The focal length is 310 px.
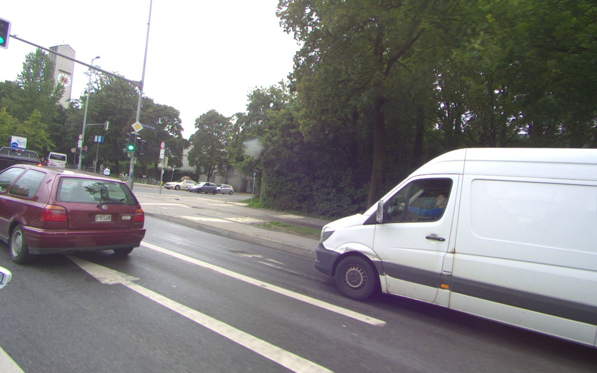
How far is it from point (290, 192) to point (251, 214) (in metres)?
3.87

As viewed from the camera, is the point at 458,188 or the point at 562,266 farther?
the point at 458,188

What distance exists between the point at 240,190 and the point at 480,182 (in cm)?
6126

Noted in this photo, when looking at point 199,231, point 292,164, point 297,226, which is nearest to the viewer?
point 199,231

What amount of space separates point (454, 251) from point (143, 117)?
48951mm

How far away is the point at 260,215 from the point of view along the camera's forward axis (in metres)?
16.2

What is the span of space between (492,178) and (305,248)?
5042mm

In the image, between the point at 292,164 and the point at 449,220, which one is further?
the point at 292,164

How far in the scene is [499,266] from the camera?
4.00m

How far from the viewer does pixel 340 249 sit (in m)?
5.19

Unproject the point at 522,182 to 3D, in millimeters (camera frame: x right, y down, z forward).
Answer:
(2944, -154, 4062)

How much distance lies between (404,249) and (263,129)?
84.2ft

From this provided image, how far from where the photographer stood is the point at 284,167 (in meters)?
19.0

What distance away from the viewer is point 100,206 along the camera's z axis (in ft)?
14.7

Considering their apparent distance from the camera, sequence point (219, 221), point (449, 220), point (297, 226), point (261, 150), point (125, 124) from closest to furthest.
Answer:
point (449, 220)
point (219, 221)
point (297, 226)
point (261, 150)
point (125, 124)

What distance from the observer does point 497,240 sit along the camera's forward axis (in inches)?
160

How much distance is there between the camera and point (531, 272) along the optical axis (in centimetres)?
386

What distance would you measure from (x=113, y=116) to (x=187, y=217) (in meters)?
45.0

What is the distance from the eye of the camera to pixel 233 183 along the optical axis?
61727mm

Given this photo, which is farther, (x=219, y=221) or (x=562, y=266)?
(x=219, y=221)

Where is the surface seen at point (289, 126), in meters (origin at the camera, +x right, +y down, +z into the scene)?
(-0.62, -3.76, 17.66)

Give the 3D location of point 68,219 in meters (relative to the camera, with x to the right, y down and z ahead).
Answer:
(-3.11, 0.32, 4.12)

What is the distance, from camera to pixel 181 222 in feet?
35.5
